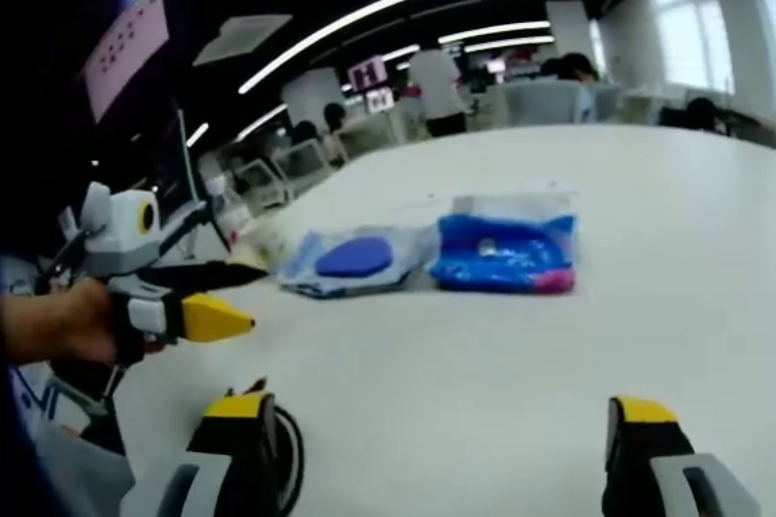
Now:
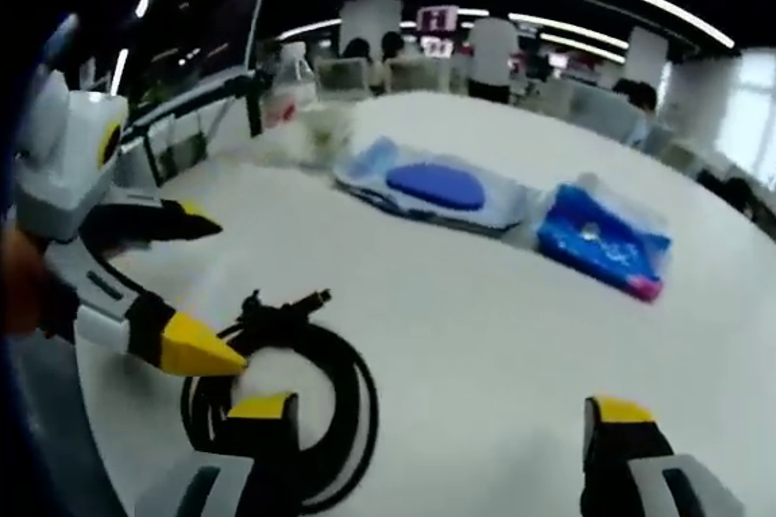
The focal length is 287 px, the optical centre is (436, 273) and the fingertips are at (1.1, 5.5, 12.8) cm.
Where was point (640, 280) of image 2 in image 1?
[545, 275]
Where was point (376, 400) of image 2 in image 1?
[304, 462]
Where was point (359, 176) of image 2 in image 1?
[294, 274]
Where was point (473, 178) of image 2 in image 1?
[382, 240]
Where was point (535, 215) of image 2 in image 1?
[428, 255]
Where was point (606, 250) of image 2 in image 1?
[506, 259]
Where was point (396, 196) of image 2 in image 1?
[321, 282]
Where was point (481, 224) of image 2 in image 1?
[382, 283]
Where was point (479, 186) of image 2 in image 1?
[387, 246]
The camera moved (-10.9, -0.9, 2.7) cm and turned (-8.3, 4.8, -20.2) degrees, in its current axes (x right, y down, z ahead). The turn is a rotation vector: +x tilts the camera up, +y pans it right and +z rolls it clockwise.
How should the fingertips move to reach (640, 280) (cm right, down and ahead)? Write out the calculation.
Match in image 1: (545, 275)
Lens distortion: too large to triangulate
Estimated depth ≈ 20.8 cm
Right of the camera ≈ 18.1 cm
Down from the camera ≈ 0.6 cm
From the fingertips = (right, down, depth) - fingertips = (18.1, 0.6, 20.8) - (1.1, 5.5, 12.8) = (17.0, -4.9, 8.0) cm
Is that point where the fingertips would close? no
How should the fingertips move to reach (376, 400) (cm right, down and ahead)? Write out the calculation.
Match in image 1: (304, 462)
Lens distortion: too large to triangulate
Estimated depth ≈ 13.5 cm
Right of the camera ≈ -3.1 cm
Down from the camera ≈ 6.5 cm
From the fingertips = (right, down, depth) - fingertips = (-3.1, 6.5, 13.5) - (1.1, 5.5, 12.8) = (-4.2, 1.0, 0.7) cm
Is that point where the fingertips would close? maybe
